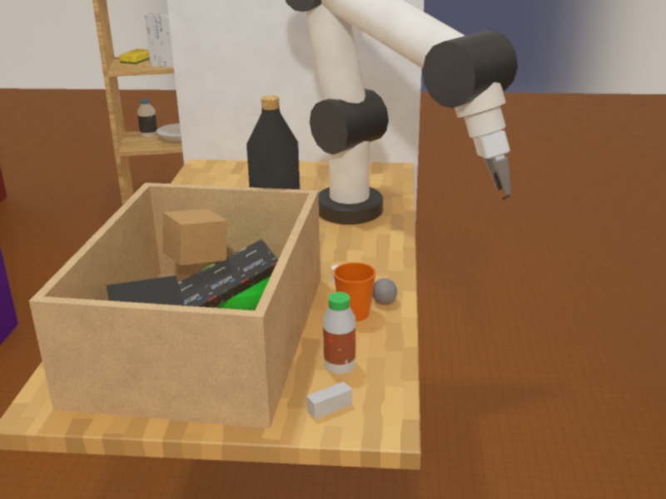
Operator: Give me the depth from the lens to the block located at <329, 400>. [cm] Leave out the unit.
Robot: 102.4
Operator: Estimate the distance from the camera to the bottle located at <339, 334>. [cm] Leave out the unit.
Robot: 108.4
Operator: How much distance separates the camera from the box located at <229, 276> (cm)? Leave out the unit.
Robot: 117.7
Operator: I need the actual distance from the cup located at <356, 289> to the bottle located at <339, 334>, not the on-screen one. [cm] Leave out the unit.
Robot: 13.4
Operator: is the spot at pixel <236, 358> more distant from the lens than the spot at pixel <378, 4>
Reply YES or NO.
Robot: NO
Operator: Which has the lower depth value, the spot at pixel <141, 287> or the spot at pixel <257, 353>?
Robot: spot at pixel <257, 353>
